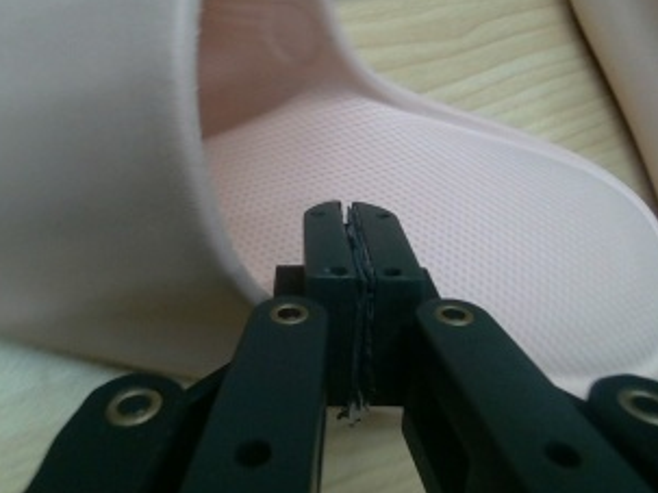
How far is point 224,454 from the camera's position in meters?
0.051

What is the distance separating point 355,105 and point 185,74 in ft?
0.332

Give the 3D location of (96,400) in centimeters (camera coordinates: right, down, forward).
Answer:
(-3.1, 2.0, 6.1)

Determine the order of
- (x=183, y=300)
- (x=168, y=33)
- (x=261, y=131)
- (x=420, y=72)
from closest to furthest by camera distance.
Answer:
(x=168, y=33) → (x=183, y=300) → (x=261, y=131) → (x=420, y=72)

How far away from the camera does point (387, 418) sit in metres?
0.131

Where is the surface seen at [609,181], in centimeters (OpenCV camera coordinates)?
(10.2, -2.4, 17.5)

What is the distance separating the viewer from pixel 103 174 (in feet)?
0.271

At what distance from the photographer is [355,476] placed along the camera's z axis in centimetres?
12.4

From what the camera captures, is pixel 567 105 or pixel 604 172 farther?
pixel 567 105

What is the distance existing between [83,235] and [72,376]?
0.041 metres

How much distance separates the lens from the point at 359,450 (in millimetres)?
127

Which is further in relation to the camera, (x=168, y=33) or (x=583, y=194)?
(x=583, y=194)

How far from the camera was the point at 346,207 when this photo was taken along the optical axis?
0.481 feet

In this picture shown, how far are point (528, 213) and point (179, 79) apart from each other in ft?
0.409

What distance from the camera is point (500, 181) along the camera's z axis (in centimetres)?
16.5

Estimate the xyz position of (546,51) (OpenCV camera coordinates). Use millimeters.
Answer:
(95, -86, 209)

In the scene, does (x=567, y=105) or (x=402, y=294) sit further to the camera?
(x=567, y=105)

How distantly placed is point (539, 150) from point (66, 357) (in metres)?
0.169

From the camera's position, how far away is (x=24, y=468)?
110 millimetres

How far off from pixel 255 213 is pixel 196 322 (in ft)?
0.156

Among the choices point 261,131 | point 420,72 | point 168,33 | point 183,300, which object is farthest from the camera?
point 420,72

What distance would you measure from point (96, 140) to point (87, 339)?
0.051m

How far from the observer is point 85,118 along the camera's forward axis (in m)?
0.084
